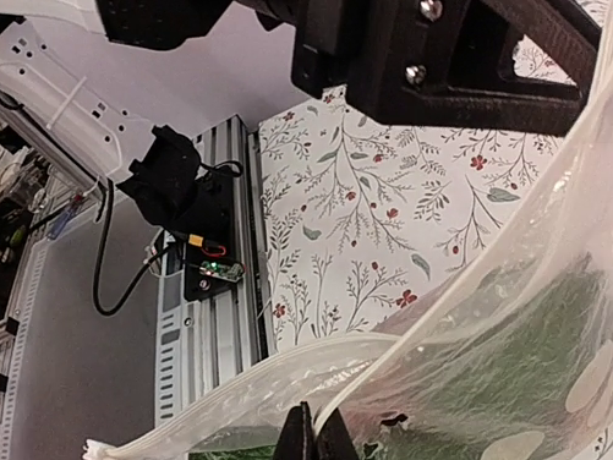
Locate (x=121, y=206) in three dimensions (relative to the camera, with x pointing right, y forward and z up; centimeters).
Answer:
(-31.4, 66.3, 3.8)

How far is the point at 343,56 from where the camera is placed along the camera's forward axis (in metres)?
0.121

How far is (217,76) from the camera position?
0.597 m

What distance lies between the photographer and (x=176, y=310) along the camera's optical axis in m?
0.471

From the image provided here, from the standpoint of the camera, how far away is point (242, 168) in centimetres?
55.3

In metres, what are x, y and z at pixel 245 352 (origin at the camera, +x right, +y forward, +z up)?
(-0.060, 0.399, -0.122)

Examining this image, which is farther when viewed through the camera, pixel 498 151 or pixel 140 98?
pixel 140 98

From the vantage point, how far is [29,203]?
85.2 cm

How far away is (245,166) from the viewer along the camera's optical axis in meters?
0.563

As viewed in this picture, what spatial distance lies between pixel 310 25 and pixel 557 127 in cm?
8.0

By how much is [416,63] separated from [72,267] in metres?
0.688

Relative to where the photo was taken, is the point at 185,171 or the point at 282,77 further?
the point at 282,77

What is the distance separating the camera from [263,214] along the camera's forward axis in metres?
0.496

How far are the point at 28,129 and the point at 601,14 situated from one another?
88.4 centimetres

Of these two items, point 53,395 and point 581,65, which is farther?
point 53,395

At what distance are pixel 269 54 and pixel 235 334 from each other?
403mm

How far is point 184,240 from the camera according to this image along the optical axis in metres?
0.481

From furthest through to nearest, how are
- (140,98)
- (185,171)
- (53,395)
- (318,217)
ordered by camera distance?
1. (140,98)
2. (53,395)
3. (318,217)
4. (185,171)

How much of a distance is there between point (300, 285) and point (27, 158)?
1.100m

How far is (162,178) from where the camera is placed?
15.98 inches

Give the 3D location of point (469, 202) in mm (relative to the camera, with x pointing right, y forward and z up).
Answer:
(157, 381, 25)

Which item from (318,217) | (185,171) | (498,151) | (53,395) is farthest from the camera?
(53,395)

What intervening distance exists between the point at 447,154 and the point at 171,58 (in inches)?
16.29
